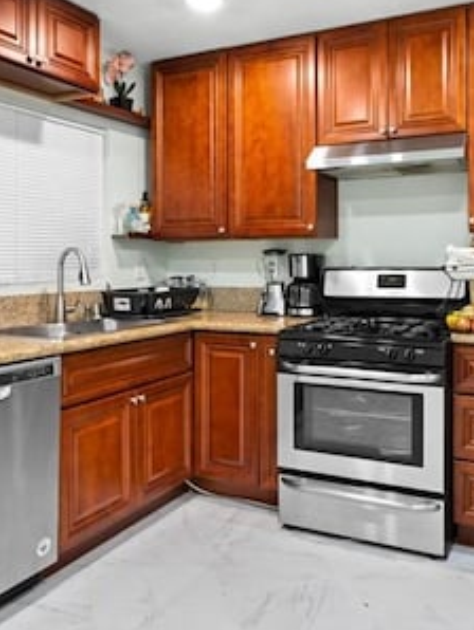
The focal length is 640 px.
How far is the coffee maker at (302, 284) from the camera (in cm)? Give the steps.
Opposite edges: (306, 252), (302, 316)
Physical span ≈ 36.9 cm
Apparent span = √((306 − 302)² + (316 − 252)²) = 64 px
Depth = focal length × physical span ÷ apparent span = 640 × 36.9 ÷ 64 = 369.0 cm
